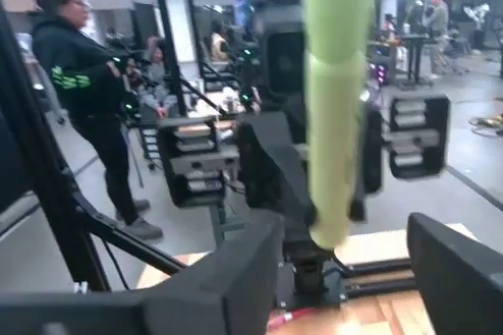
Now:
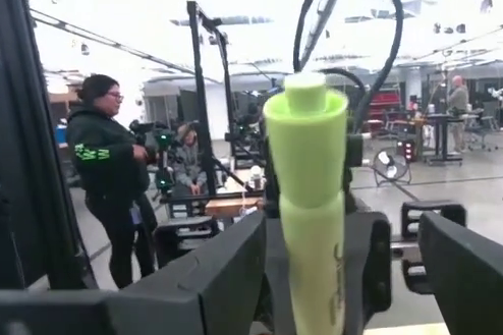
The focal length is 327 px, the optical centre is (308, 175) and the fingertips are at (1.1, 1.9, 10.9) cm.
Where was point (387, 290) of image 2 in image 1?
[378, 176]
